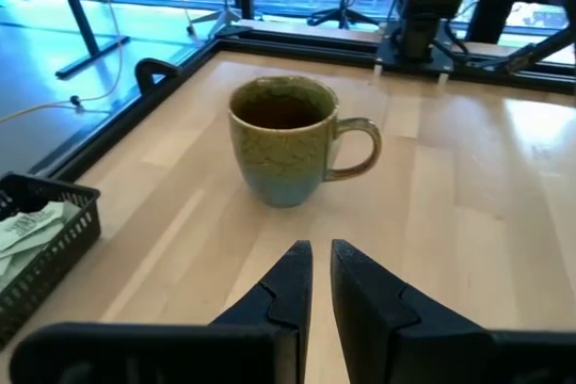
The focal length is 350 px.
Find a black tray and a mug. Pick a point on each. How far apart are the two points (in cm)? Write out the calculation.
Black tray: at (20, 193), depth ≈ 34.9 cm
Mug: at (269, 102), depth ≈ 35.8 cm
Difference across the image ≈ 27.0 cm
Depth difference = 35.8 - 34.9 = 0.9 cm
Distance = √(difference across the image² + depth difference²) = √(27.0² + 0.9²) = 27.0 cm
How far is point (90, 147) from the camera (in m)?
0.43
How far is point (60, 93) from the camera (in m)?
2.35
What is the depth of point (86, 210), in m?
0.32
